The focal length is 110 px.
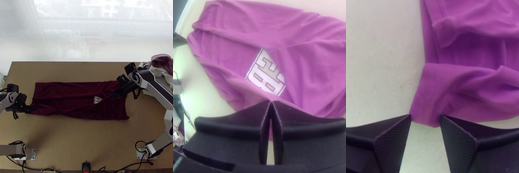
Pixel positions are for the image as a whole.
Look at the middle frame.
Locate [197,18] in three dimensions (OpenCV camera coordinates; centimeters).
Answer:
(-33.2, -33.1, 41.6)

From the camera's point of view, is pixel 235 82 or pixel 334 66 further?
pixel 235 82

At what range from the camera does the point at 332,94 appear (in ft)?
0.48

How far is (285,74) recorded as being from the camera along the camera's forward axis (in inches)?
7.51

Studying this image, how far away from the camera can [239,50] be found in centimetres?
26.3

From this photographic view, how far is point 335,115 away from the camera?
157 millimetres

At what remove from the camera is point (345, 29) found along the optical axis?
125 millimetres

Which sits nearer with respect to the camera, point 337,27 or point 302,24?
point 337,27

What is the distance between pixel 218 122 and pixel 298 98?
16.1cm

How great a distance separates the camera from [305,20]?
0.541ft

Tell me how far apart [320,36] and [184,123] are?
0.75 m

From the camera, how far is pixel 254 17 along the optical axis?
23.6 centimetres

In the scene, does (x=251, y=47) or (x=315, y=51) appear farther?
(x=251, y=47)

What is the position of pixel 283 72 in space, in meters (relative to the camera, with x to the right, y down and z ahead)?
(0.044, -0.025, 0.193)

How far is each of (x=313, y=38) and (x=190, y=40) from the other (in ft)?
1.54

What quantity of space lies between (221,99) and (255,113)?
0.27 m

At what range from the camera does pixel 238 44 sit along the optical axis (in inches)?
10.41

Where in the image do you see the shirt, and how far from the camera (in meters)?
(323, 67), 0.152 meters
